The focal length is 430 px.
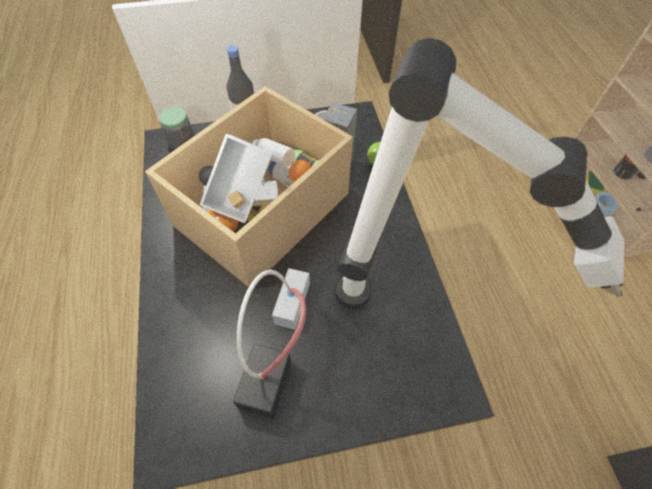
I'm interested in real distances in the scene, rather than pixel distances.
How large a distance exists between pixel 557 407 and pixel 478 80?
1.889 meters

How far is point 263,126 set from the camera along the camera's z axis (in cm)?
124.0

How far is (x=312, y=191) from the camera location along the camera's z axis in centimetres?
105.6

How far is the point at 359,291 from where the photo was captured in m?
1.019

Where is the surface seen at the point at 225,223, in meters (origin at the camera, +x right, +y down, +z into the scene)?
(-0.244, -0.050, 1.046)

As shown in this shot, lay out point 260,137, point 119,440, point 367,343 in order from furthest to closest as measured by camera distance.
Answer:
1. point 119,440
2. point 260,137
3. point 367,343

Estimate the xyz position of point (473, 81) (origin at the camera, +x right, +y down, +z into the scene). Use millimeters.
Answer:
(891, -985, 2594)

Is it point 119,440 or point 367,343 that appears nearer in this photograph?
point 367,343

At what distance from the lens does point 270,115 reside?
1.223 m

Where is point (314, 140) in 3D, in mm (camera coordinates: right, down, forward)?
(-30, -280, 1161)

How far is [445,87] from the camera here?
0.501m

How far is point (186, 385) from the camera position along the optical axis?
3.134 ft

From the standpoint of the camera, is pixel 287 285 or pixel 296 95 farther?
pixel 296 95

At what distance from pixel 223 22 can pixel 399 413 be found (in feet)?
4.196

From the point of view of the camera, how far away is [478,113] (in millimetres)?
535

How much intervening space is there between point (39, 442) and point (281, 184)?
49.67 inches

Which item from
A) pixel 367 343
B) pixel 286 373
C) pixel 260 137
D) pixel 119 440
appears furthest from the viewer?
pixel 119 440

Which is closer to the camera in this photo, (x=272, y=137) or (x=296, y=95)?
(x=272, y=137)

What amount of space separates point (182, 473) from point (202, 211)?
538mm

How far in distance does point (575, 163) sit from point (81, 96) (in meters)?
2.702

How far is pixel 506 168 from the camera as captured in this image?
7.283 feet

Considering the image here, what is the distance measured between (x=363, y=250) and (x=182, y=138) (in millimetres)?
753

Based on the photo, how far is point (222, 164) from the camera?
1.037 meters
